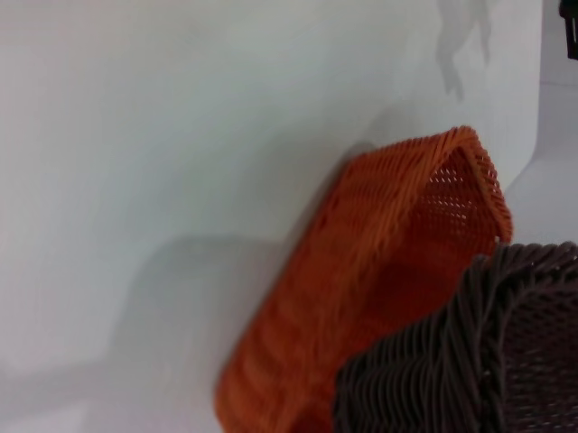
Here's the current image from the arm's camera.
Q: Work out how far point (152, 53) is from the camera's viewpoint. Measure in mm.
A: 273 mm
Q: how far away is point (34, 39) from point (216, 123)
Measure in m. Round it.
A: 0.11 m
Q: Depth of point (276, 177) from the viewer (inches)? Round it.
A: 15 in
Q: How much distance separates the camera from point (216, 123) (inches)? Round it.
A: 12 in
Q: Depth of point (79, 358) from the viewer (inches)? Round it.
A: 12 in
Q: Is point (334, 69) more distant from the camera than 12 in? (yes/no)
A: yes
